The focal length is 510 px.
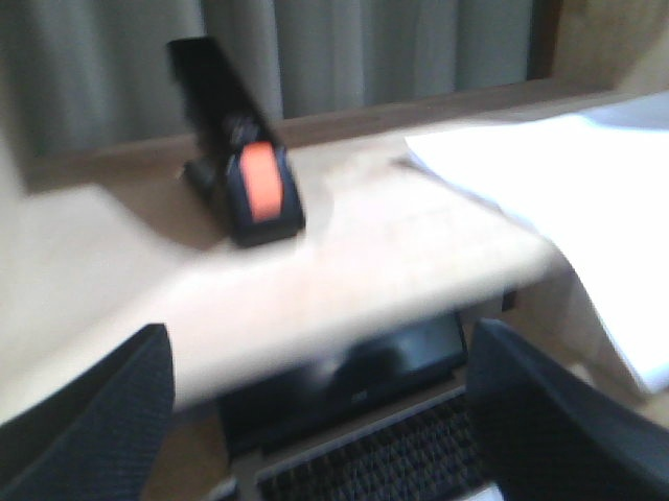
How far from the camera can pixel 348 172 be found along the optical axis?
14.76 inches

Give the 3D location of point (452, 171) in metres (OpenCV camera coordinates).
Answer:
(0.090, -0.039, 0.359)

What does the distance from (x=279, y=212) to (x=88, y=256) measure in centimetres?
11.0

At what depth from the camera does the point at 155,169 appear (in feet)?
1.31

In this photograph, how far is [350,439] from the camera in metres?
0.53

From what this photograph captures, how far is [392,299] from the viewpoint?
0.24 meters

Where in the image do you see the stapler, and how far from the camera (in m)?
(246, 177), 0.269 m

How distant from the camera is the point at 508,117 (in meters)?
0.48

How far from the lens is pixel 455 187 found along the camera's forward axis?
34.3 centimetres

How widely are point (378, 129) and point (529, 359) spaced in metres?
0.38

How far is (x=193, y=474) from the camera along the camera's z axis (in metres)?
0.52

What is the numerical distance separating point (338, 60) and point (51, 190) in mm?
355

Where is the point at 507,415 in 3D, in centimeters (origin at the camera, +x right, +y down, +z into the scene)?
(3.4, 3.4, 9.4)

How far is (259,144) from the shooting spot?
27.9 centimetres

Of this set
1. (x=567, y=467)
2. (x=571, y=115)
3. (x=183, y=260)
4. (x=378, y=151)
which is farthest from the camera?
(x=571, y=115)

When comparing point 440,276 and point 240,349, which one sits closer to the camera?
point 240,349

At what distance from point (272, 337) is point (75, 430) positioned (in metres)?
0.15

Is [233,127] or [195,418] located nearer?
[233,127]
